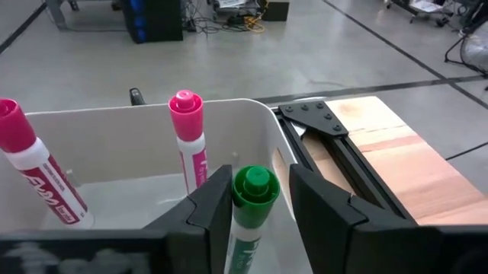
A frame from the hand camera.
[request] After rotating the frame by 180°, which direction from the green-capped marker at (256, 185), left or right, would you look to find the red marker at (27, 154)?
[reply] right
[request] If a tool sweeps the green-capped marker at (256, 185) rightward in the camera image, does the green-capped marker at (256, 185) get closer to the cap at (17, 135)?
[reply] no
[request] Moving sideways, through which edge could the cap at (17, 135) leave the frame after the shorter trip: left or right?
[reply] left
